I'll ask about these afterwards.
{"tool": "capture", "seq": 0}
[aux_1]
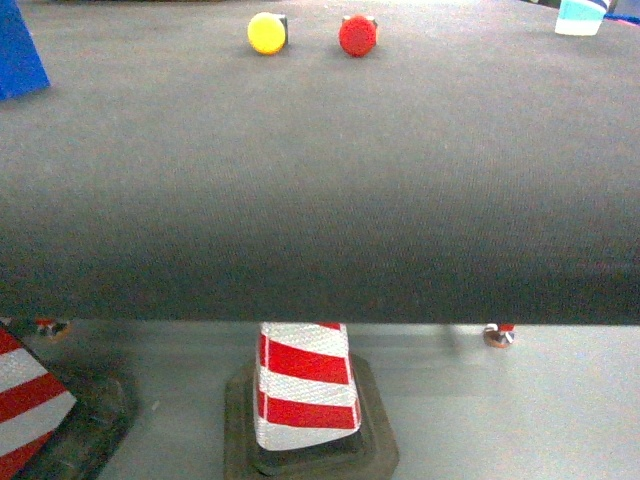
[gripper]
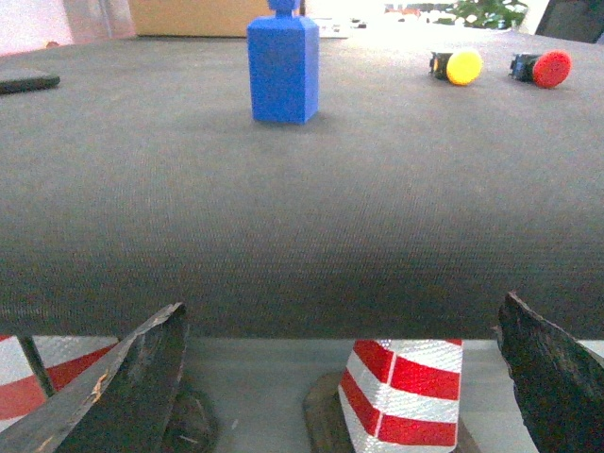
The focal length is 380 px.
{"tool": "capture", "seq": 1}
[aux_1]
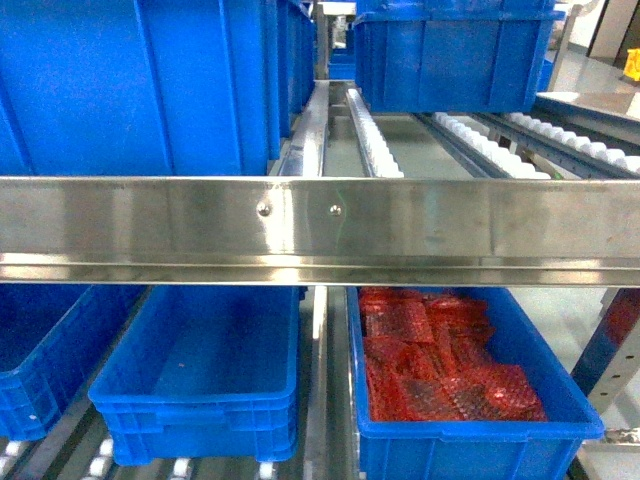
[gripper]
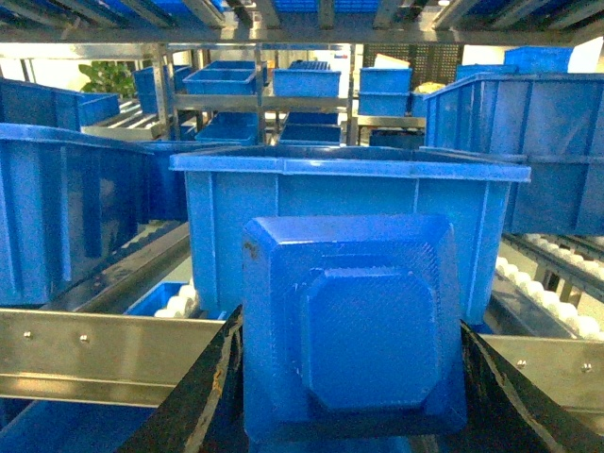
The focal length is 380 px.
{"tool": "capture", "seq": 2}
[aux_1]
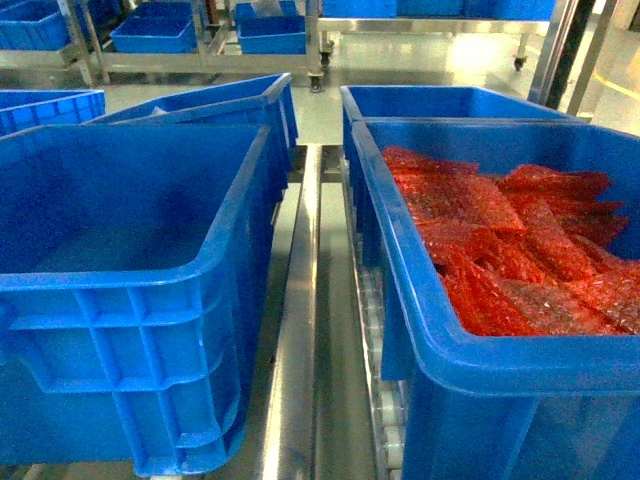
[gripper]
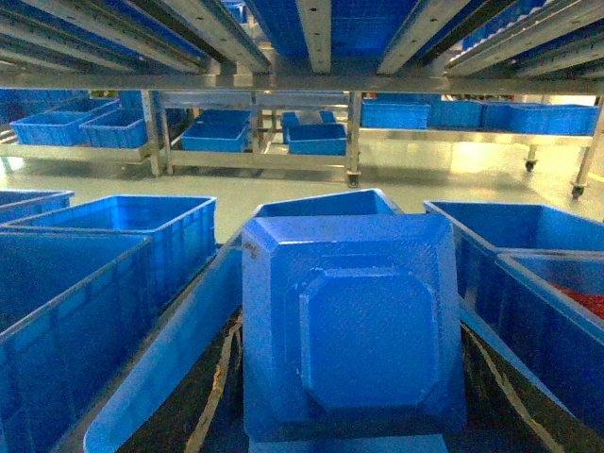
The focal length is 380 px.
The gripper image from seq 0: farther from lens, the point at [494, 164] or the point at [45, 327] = point at [494, 164]
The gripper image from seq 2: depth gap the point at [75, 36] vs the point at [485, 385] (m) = 0.592
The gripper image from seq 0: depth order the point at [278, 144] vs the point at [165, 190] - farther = point at [278, 144]
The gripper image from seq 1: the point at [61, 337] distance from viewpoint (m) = 0.357
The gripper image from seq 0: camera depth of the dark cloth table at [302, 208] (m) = 0.198
